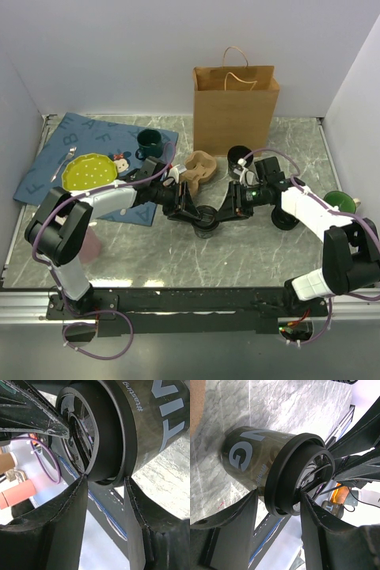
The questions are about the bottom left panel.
[request] What is the depth gap between the gripper fingertips and the black lid at (109, 416), along the approach direction only in cm? Number only.
[reply] 2.3
[request] My fingers vs the black lid at (109, 416): how far apart, left to right in cm?
[reply] right by 0.3
